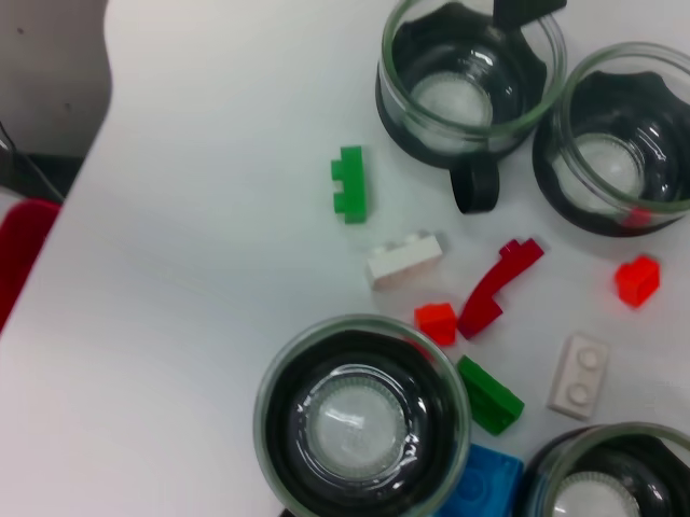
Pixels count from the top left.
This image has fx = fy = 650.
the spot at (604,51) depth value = 28.1 centimetres.
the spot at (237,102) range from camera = 31.2 centimetres.
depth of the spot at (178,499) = 25.7 centimetres.
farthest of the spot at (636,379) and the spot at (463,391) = The spot at (636,379).
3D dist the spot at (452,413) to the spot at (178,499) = 11.2 centimetres.
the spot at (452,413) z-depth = 23.5 centimetres.
